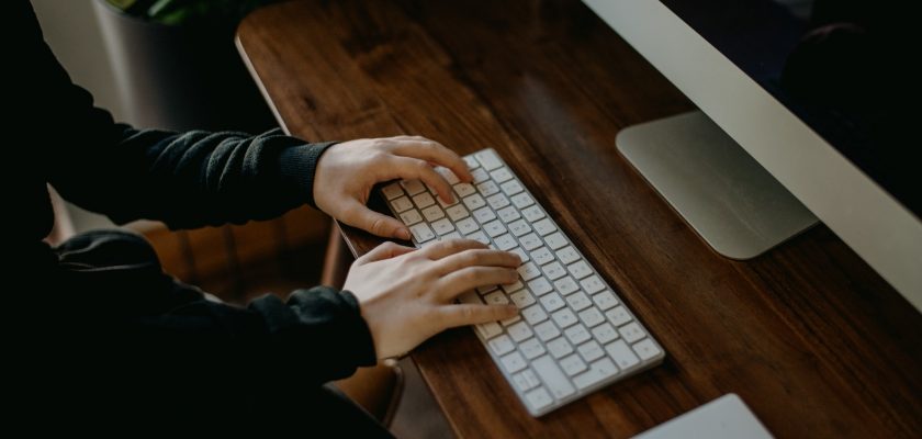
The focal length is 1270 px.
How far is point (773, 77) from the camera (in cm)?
110.1
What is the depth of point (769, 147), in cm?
111.1
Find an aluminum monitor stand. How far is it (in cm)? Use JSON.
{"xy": [715, 183], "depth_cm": 122.5}
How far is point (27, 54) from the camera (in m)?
1.15
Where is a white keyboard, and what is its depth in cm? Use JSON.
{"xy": [544, 292], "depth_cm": 108.4}
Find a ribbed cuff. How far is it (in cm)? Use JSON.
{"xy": [302, 167], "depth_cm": 118.4}
